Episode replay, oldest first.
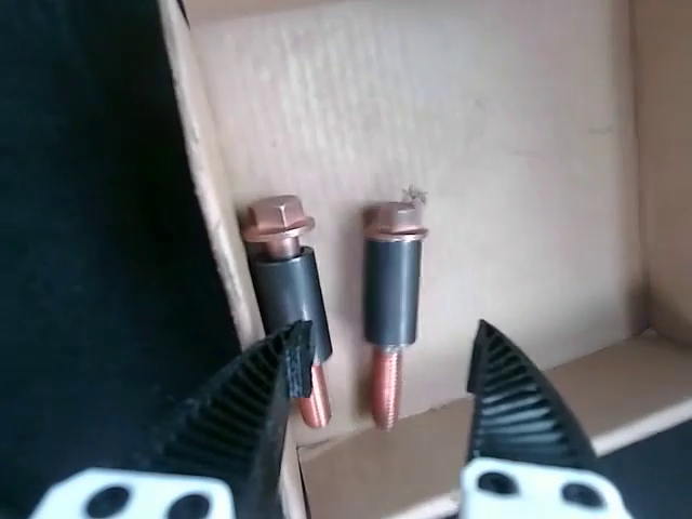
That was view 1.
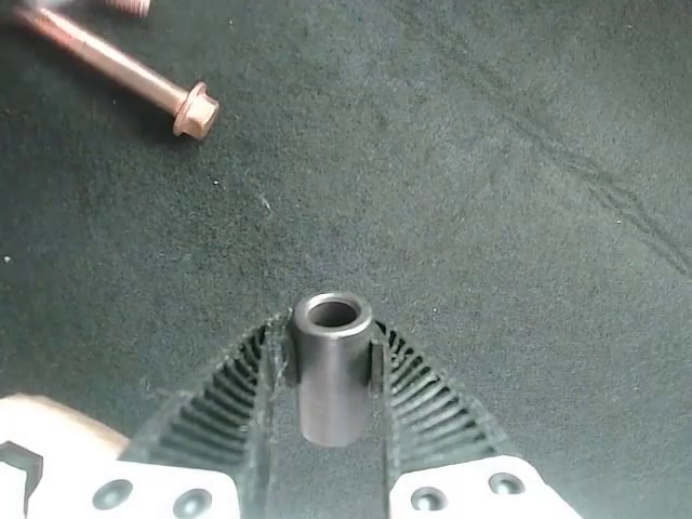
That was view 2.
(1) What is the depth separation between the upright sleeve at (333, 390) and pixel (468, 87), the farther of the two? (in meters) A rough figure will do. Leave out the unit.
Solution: 0.11
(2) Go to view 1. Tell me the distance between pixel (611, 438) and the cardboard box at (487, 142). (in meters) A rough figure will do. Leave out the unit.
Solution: 0.10
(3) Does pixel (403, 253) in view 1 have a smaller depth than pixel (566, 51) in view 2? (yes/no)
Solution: Yes.
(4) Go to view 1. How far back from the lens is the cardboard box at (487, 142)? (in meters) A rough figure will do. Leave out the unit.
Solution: 0.17
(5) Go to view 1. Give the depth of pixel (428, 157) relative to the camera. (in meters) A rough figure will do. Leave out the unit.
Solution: 0.16
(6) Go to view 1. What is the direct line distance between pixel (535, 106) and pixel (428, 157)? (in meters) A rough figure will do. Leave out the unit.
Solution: 0.04
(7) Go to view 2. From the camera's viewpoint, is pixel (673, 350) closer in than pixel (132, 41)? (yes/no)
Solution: No.
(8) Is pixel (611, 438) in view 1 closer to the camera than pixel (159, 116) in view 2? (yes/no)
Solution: Yes.
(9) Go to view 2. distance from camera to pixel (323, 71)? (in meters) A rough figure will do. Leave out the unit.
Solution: 0.21
